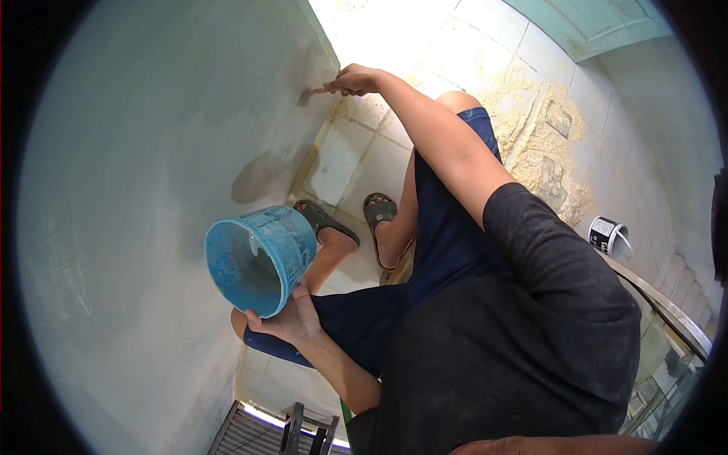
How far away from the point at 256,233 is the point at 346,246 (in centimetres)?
52.3

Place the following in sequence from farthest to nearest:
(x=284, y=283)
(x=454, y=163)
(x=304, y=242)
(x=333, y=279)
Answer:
(x=333, y=279) > (x=304, y=242) > (x=454, y=163) > (x=284, y=283)

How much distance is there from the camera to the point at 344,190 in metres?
0.81

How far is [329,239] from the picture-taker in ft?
2.41

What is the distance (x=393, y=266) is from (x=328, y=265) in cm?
18.5

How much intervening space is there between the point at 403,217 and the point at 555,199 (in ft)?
2.23

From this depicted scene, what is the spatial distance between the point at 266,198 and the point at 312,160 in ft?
0.80

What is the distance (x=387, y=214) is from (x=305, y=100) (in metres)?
0.43

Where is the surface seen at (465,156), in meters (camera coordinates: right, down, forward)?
(0.126, -0.098, 0.290)

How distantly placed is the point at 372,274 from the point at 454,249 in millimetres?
531

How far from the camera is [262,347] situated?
1.196ft

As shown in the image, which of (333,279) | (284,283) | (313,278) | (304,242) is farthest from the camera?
(333,279)

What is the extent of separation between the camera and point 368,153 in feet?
2.53

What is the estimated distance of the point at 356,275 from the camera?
0.89 m

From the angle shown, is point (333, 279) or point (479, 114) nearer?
point (479, 114)

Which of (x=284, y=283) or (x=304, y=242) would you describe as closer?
(x=284, y=283)

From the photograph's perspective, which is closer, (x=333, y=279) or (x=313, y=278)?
(x=313, y=278)

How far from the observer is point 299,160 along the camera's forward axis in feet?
2.48

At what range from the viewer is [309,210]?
2.589ft

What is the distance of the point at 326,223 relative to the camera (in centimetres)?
78.5

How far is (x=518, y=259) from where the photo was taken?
0.20 metres

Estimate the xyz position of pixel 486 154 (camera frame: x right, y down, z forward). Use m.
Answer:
(0.151, -0.098, 0.276)

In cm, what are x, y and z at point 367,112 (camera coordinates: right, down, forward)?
(-2.1, -39.1, 72.5)
